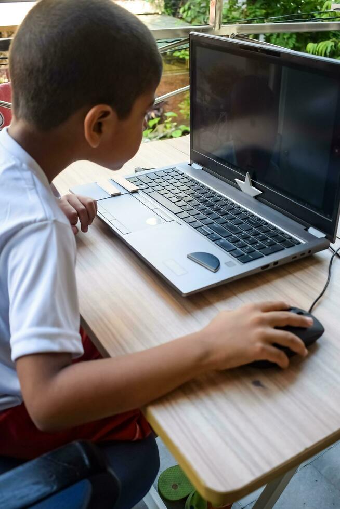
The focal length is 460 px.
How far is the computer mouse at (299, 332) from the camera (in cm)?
60.9
